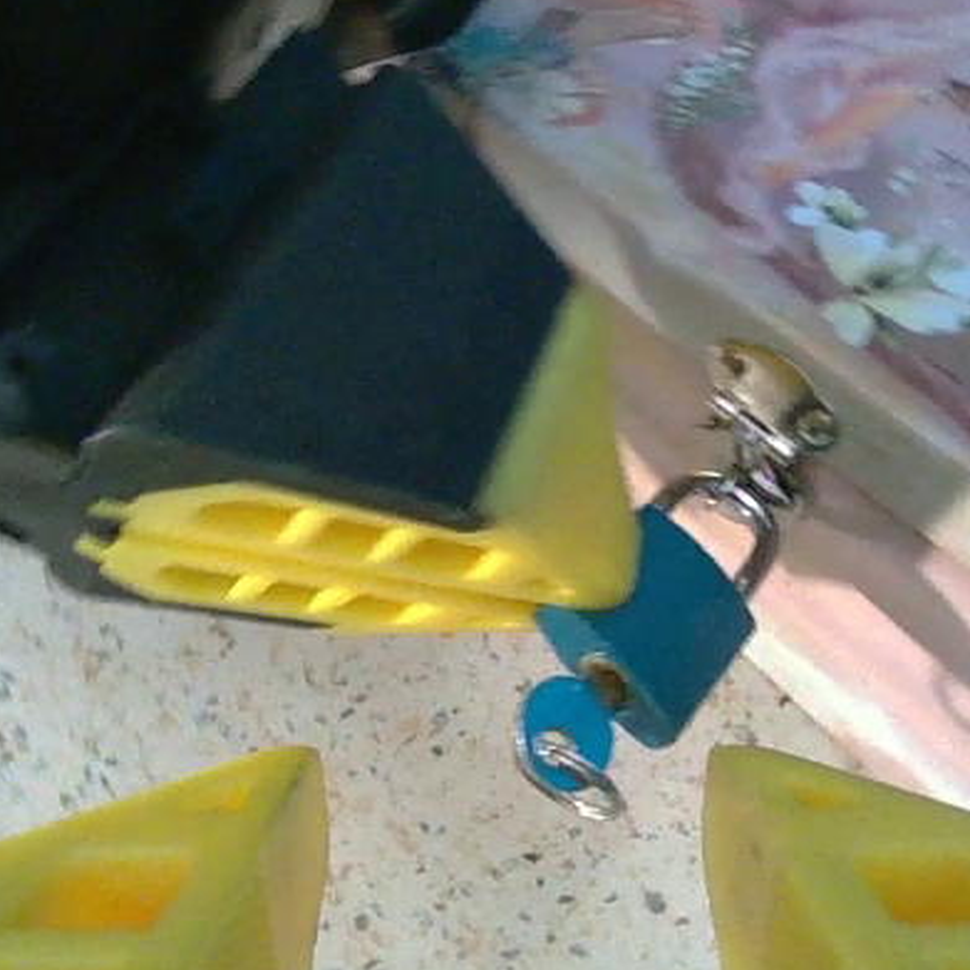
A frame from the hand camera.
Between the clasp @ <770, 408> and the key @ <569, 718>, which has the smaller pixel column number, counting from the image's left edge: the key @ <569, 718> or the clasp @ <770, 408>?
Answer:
The key.
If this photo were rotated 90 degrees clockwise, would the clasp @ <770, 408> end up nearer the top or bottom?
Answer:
Bottom.
